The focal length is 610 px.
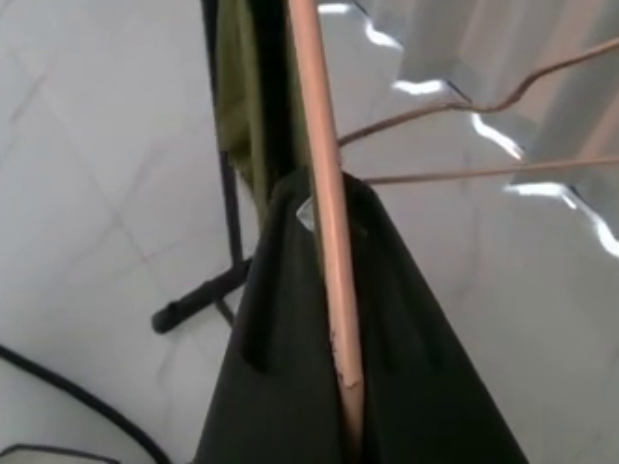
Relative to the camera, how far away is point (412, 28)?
58.00 inches

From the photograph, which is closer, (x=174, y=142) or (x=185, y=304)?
(x=185, y=304)

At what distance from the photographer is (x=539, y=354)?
123.6cm

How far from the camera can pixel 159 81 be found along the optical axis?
5.178 ft

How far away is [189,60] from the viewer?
1.627m

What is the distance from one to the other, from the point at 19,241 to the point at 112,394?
42.2 centimetres

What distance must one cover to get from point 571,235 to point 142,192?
3.207 ft

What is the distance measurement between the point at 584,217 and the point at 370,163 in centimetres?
49.9

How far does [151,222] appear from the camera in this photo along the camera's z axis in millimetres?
1344

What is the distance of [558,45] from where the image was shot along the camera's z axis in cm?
124.4

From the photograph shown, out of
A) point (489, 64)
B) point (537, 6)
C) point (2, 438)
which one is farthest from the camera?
point (489, 64)

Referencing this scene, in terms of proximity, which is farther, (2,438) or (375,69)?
(375,69)

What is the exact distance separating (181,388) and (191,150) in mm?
587

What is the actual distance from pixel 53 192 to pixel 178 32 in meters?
0.616

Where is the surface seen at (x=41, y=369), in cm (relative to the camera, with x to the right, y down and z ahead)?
(-51.8, 26.7, 114.8)

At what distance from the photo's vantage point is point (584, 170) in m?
1.377

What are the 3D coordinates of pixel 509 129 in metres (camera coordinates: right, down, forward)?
(0.480, -0.248, 1.474)

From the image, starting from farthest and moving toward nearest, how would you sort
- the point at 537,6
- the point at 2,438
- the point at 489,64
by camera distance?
the point at 489,64
the point at 537,6
the point at 2,438

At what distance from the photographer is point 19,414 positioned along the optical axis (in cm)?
110.3

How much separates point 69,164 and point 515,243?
1051 mm

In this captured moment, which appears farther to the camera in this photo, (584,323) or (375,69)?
(375,69)

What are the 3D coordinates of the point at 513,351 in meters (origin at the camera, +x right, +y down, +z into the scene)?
(0.404, 0.236, 1.239)

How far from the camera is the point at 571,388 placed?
120.2 cm
